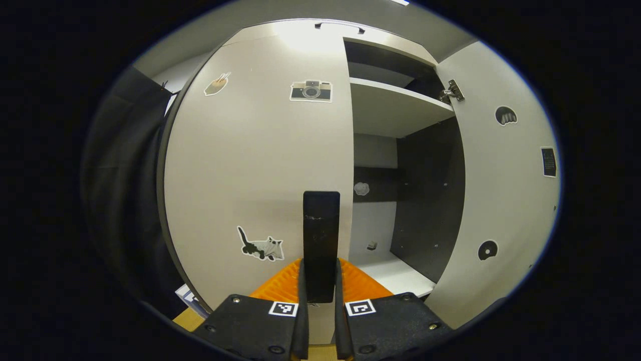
Question: How far back from the lens is the shelves @ (395, 108)?
Answer: Roughly 10.4 inches.

Question: How far is the spot at (421, 153) from where the picture was taken?
Answer: Approximately 14.3 inches.

Question: in the picture how much farther away the spot at (414, 246) is than the spot at (333, 119)
Answer: Around 7.8 inches deeper.

Question: How much more distant than the spot at (282, 226) is the spot at (374, 265)?
Answer: by 9.9 inches

Question: So is the spot at (233, 123) further from the camera than 10 inches, would you say?
Answer: No

Question: Where along the depth axis is the spot at (224, 273), counting from the camera?
Answer: It's about 6.3 inches away.

Question: Distance between the shelves @ (395, 108) and the spot at (233, 123) please
Answer: Roughly 11.5 inches.

